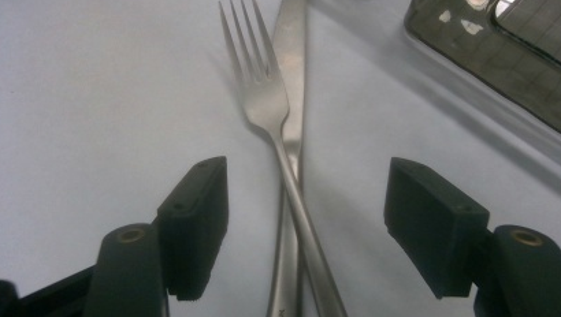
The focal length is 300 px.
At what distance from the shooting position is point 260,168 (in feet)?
0.491

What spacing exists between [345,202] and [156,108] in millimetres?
113

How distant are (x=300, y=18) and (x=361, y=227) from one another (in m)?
0.119

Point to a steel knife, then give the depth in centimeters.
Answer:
(292, 60), 16.1 centimeters

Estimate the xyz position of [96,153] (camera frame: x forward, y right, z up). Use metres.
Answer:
(0.160, -0.099, 0.003)

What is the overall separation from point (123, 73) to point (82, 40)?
0.132 feet

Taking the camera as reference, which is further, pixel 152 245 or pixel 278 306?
pixel 278 306

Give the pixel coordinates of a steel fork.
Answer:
[264,96]

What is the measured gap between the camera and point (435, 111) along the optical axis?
150mm

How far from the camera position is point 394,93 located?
15.5 cm

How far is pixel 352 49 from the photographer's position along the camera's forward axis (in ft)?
0.542

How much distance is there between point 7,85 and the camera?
0.583ft

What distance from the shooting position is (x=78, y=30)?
186mm

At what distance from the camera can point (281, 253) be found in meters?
0.134

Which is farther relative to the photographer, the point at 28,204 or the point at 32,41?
the point at 32,41

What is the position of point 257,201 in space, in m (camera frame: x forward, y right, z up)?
(0.145, -0.011, -0.021)

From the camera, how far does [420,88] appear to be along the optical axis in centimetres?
15.5

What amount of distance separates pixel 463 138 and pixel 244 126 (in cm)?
11.0
